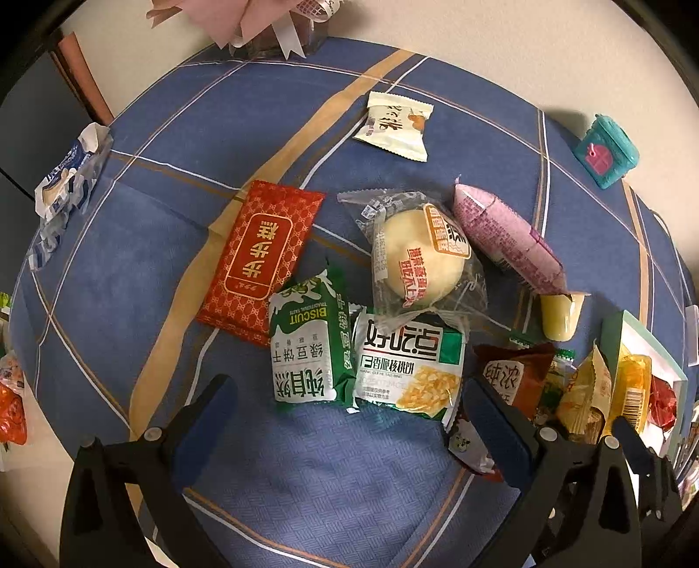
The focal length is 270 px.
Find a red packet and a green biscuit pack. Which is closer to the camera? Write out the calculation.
Red packet: at (257, 258), depth ≈ 16.4 cm
Green biscuit pack: at (306, 345), depth ≈ 12.7 cm
Depths: 12.7 < 16.4
Closer to the camera: green biscuit pack
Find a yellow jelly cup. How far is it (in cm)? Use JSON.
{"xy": [561, 316], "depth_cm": 14.5}
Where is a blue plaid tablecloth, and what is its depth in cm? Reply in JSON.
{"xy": [143, 245], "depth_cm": 17.6}
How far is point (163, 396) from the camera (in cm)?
14.6
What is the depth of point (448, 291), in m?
0.136
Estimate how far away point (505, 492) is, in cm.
13.3
